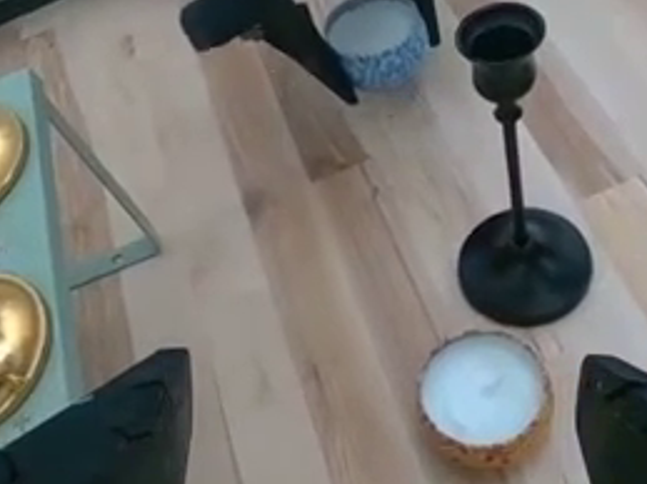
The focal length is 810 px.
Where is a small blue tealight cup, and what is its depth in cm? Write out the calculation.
Location: (378, 43)
Opposite edges: (343, 62), (420, 16)
Span in pixels = √((420 − 343)² + (62 − 16)²) = 90 px
Physical span ≈ 5.5 cm
Distance from the camera = focal length × physical span ÷ span in pixels = 810 × 5.5 ÷ 90 = 49.5 cm
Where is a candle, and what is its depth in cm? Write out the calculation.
Location: (485, 382)
Opposite edges: (455, 339), (515, 460)
Span in pixels = √((515 − 455)² + (460 − 339)²) = 135 px
Physical span ≈ 6.0 cm
Distance from the camera = focal length × physical span ÷ span in pixels = 810 × 6.0 ÷ 135 = 36.0 cm
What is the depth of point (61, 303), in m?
0.309
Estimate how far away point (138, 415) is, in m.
0.083
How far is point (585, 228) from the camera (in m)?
0.431
